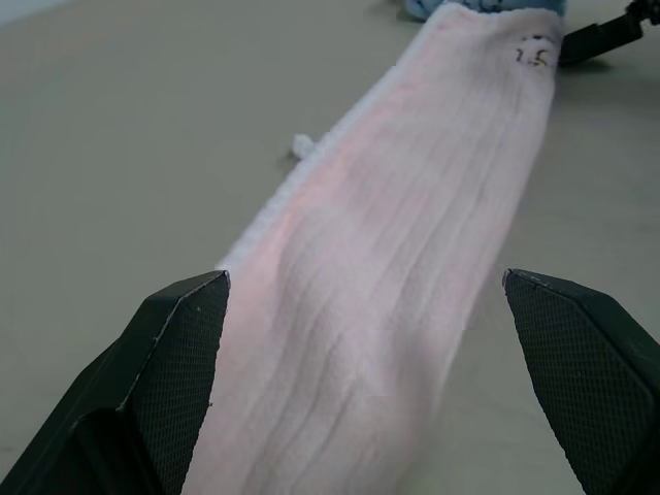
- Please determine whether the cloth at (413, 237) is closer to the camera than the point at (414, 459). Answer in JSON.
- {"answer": false}
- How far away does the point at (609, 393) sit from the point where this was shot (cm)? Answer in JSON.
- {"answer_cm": 6.5}
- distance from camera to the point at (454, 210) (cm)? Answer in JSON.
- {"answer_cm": 20.8}
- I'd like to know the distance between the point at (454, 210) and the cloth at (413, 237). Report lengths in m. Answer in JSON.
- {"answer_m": 0.031}
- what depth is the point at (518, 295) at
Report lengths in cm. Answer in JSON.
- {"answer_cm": 9.7}
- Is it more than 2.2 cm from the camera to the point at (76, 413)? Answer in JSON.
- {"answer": true}
